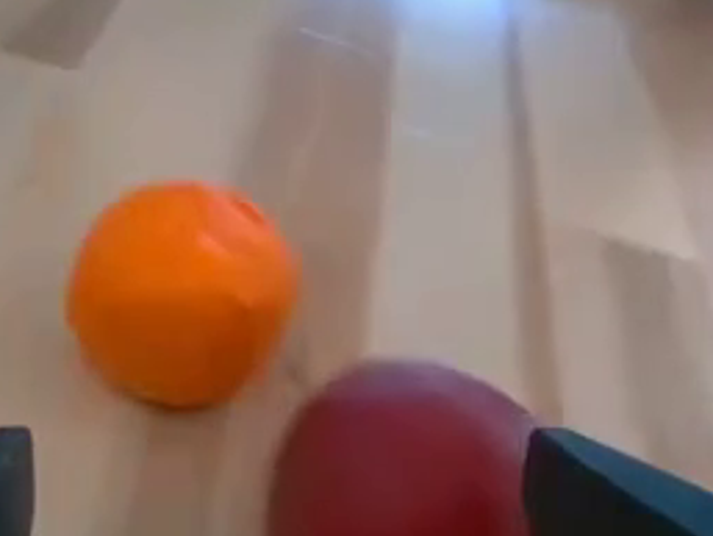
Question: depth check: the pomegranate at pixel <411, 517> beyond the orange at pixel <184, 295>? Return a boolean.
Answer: False

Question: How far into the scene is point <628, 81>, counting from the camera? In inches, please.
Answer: 13.4 in

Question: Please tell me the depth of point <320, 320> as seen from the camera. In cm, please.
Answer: 20.1 cm

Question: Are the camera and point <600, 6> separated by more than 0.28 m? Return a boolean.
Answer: True

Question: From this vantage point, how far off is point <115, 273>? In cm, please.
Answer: 15.4 cm

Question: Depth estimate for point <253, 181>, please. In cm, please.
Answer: 23.3 cm

